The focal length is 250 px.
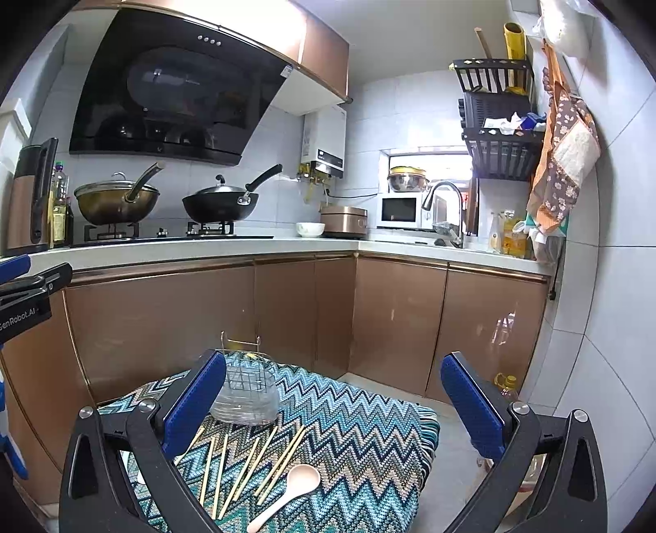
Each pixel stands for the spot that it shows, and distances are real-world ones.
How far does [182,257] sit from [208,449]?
0.442 metres

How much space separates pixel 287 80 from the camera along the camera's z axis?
978mm

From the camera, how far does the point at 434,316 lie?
102.8 centimetres

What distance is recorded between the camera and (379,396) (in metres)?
0.545

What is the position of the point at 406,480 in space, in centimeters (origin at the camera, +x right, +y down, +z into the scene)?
(11.3, 31.1, 28.7)

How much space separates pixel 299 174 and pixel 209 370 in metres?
1.663

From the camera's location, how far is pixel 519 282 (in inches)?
31.29

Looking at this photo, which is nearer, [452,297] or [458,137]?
[452,297]

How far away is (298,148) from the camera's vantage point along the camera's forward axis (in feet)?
5.024

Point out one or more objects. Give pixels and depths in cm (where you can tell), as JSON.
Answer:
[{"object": "zigzag cloth", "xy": [361, 427], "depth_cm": 43.8}, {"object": "pale pink spoon", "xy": [295, 488], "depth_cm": 27.1}, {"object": "clear plastic utensil holder", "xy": [245, 393]}, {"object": "white counter", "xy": [204, 248], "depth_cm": 59.3}]

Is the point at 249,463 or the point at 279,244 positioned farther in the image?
the point at 279,244

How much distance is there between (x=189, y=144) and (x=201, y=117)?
17.0 cm

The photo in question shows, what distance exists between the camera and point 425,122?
1.445m

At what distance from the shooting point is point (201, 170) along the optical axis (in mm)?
1044

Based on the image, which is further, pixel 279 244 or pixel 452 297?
pixel 452 297

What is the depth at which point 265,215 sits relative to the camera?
1.429 m

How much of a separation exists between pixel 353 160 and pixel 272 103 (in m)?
0.767

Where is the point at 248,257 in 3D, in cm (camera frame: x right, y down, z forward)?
(-25.4, -6.5, 72.3)
